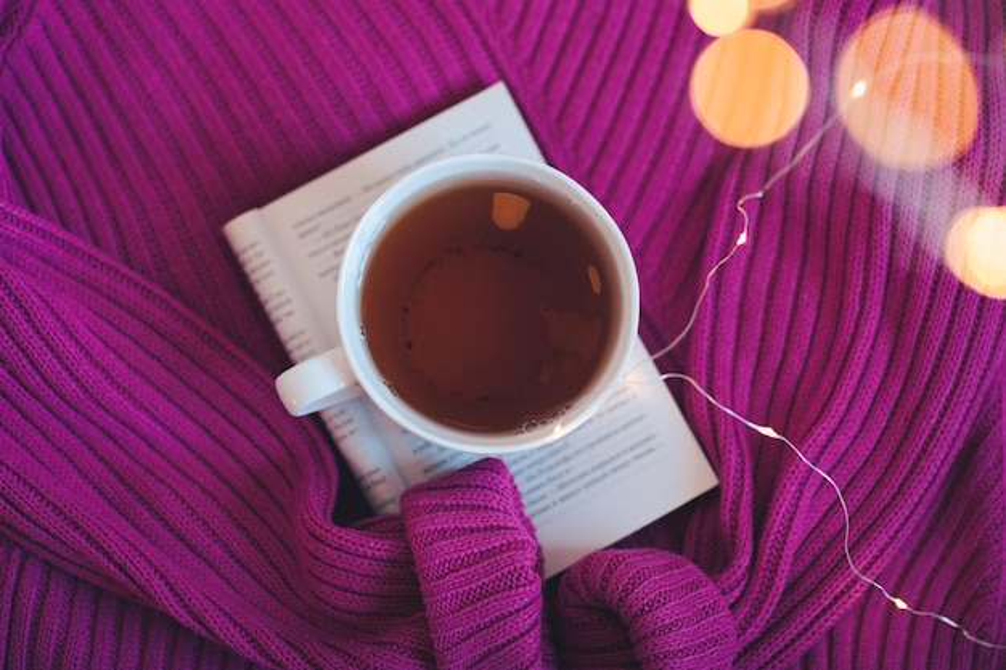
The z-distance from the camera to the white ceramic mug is 17.4 inches.
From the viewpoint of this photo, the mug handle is 17.1 inches away.
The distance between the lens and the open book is 19.7 inches.
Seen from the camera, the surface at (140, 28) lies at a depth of 20.4 inches.
